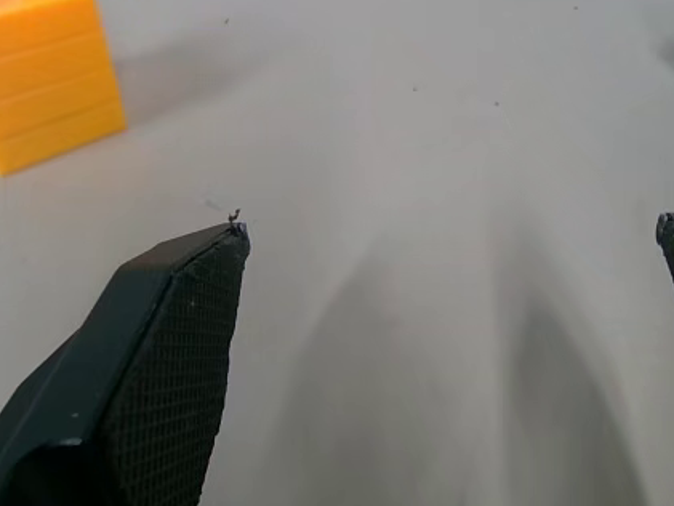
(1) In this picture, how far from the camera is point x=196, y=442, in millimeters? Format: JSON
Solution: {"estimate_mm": 79}
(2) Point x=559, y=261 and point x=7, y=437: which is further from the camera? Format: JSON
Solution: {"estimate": "point x=559, y=261"}
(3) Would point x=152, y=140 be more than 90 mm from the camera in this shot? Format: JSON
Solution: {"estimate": true}
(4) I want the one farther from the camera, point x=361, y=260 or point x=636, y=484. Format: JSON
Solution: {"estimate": "point x=361, y=260"}
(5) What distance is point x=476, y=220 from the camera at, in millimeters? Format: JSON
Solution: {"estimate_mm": 148}
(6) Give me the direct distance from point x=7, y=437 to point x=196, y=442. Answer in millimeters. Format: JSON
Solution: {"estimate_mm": 23}
